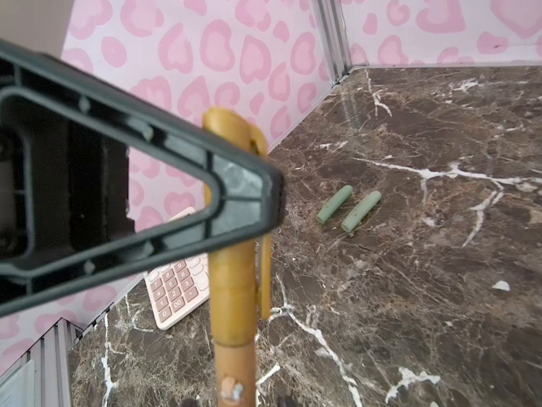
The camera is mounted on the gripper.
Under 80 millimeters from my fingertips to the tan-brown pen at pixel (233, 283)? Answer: Yes
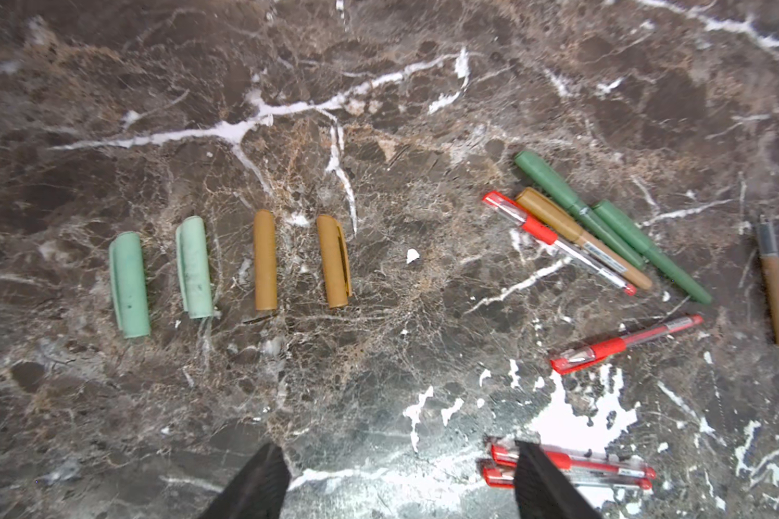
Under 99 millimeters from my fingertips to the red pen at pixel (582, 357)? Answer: No
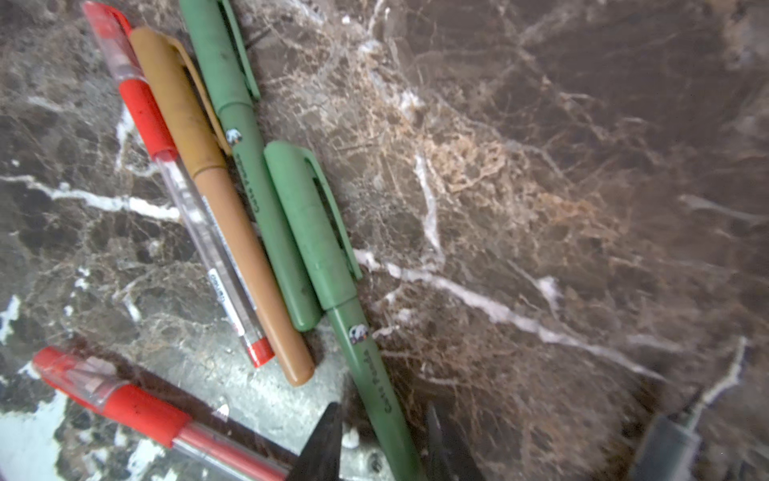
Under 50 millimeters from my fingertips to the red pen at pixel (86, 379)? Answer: No
